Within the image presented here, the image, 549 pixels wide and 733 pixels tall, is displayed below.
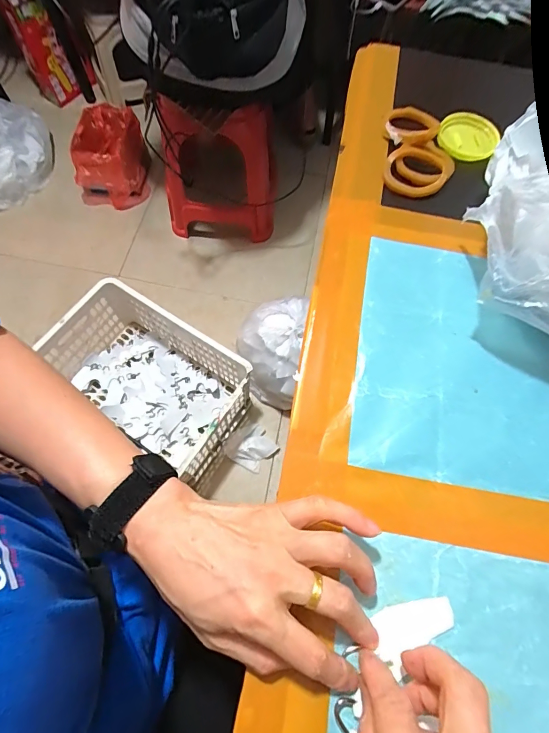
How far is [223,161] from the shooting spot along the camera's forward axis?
999 mm

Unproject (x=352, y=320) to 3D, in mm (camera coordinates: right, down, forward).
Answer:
(70, -41, 337)

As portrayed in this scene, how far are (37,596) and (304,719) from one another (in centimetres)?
17.6

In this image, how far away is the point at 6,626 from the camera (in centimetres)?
17.0

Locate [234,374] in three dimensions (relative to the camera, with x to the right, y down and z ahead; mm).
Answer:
(-103, 20, 966)

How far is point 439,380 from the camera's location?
0.314m

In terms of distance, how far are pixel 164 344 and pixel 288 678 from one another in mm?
940

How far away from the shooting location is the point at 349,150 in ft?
1.365

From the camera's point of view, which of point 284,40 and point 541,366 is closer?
point 541,366

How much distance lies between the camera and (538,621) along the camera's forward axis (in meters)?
0.256

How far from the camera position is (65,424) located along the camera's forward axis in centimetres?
26.0

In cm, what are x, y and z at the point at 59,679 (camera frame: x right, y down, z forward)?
(-11.8, 17.1, 20.6)

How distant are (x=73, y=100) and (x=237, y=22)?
120.2 cm

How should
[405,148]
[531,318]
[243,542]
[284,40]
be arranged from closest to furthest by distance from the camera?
[243,542], [531,318], [405,148], [284,40]

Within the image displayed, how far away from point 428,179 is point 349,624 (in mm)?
406

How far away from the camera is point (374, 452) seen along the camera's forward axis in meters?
0.293

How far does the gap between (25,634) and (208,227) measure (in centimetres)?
120.0

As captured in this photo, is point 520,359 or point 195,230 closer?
point 520,359

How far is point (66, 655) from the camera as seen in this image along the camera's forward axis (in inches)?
8.41

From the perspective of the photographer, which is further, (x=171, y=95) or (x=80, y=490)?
(x=171, y=95)

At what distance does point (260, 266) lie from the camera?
1.215 metres

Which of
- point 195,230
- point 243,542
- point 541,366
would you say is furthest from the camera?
point 195,230

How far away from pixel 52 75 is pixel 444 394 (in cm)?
177.3
